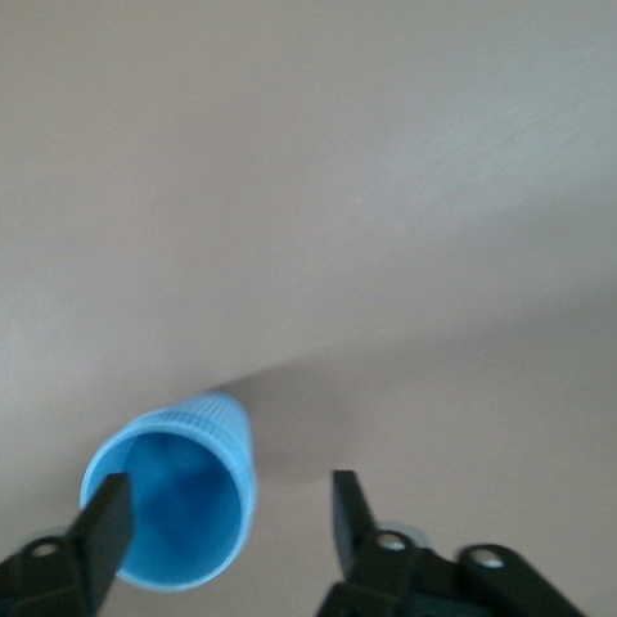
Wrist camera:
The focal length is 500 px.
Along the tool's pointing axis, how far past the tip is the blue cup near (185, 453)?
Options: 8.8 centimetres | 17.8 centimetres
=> 17.8 centimetres
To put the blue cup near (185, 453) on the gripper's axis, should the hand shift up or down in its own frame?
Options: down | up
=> down
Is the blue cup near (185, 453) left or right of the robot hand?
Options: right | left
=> left
